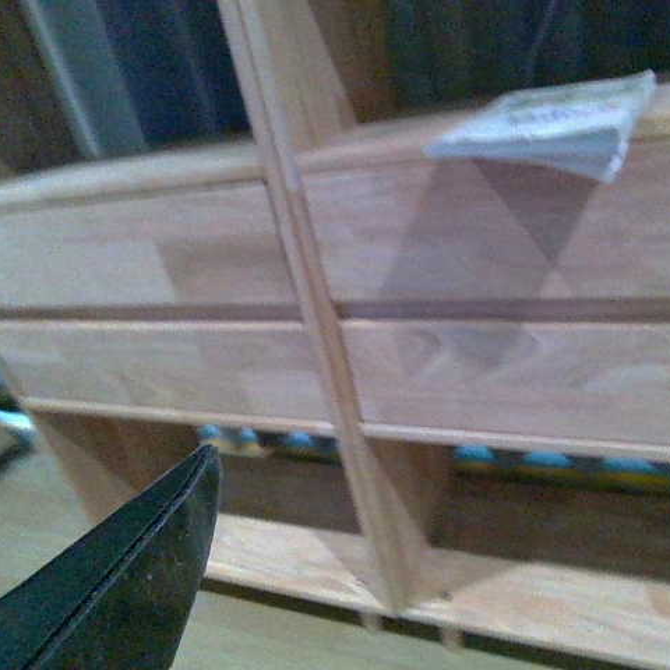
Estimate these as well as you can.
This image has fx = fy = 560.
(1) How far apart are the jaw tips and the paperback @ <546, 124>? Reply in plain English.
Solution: roughly 34.9 centimeters
